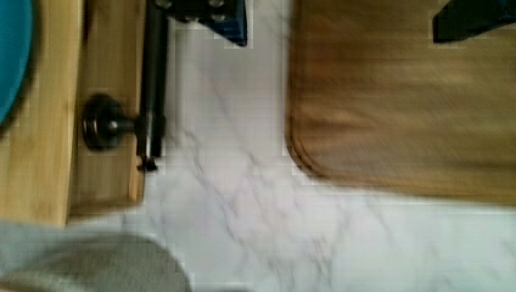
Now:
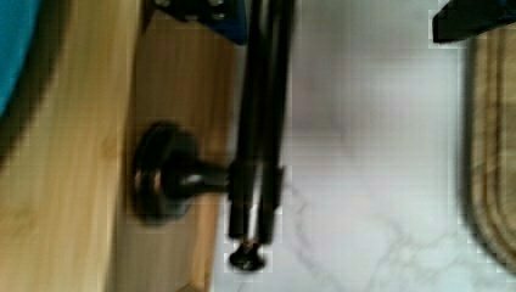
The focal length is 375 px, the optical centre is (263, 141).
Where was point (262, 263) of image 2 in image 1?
[155, 168]
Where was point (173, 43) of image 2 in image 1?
[103, 51]
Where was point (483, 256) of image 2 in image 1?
[299, 171]
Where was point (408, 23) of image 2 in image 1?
[259, 31]
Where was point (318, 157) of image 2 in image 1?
[207, 116]
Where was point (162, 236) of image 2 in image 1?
[104, 160]
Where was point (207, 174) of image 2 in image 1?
[124, 122]
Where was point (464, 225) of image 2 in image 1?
[287, 153]
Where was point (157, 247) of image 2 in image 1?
[101, 165]
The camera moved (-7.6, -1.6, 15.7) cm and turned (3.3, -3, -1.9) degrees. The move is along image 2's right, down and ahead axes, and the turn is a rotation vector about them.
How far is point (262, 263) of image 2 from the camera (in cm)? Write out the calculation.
Match in image 1: (155, 168)
Lens distortion: small
Without the rotation = (155, 168) rotated by (-3.3, 3, 1.9) degrees = (174, 186)
Disparity in x = 174 - 262 = -88 px
Pixels from centre = 174 - 263 = -89 px
Depth = (focal length × move right - pixels from centre × move ahead) / disparity = (375 × (-7.6) - (-89) × 15.7) / (-88) = (-2850 - (-1397.3)) / (-88) = -1452.7 / (-88) = 16.5 cm
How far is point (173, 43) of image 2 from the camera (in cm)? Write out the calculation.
Match in image 1: (103, 51)
Lens distortion: small
Without the rotation = (103, 51) rotated by (-3.3, 3, 1.9) degrees = (130, 70)
Disparity in x = 130 - 173 = -43 px
Pixels from centre = 130 - 263 = -133 px
Depth = (focal length × move right - pixels from centre × move ahead) / disparity = (375 × (-7.6) - (-133) × 15.7) / (-43) = (-2850 - (-2088.1)) / (-43) = -761.9 / (-43) = 17.7 cm
